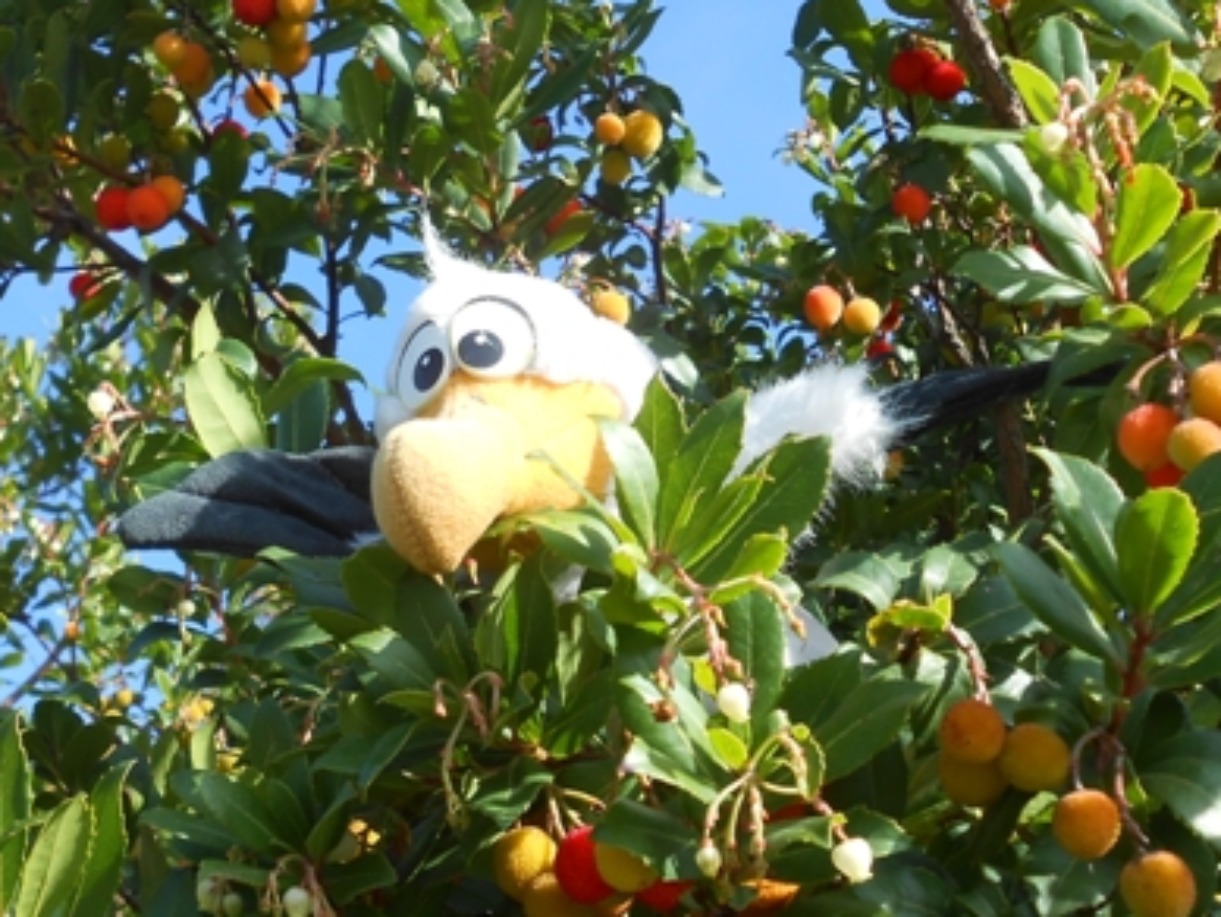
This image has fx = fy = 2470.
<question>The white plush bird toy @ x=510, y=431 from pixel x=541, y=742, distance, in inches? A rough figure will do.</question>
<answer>~5 inches.</answer>
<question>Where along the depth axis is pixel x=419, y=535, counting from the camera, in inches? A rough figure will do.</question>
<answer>~32 inches.</answer>
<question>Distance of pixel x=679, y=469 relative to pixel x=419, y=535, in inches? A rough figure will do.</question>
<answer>~4 inches.</answer>
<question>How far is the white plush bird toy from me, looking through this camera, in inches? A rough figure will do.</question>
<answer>~34 inches.</answer>
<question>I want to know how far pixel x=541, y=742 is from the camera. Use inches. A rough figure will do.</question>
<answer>~32 inches.</answer>
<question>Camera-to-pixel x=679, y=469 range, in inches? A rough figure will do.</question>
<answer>~30 inches.</answer>
